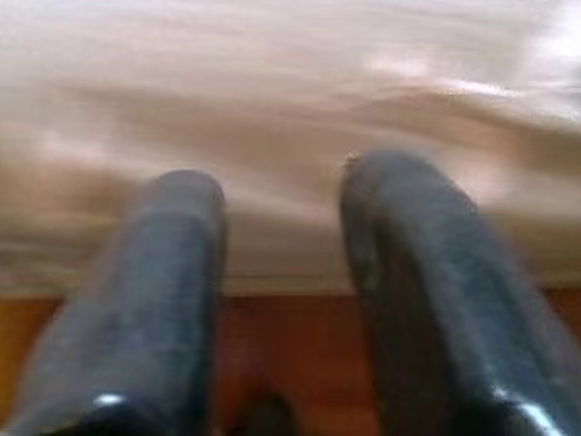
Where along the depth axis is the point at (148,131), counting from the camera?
Around 12.6 in.
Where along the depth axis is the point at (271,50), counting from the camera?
Around 12.5 in.
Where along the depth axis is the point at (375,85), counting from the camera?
Around 12.6 in.
